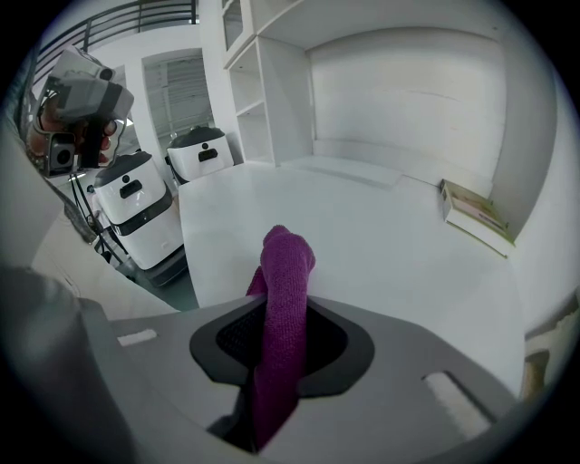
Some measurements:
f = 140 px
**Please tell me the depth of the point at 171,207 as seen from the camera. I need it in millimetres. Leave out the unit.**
883

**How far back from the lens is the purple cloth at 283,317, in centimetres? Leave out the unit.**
7.2

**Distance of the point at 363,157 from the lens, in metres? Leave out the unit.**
0.441

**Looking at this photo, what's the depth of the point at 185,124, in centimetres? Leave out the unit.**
344.2

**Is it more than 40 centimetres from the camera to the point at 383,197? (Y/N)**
N

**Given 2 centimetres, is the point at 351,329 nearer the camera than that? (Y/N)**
N

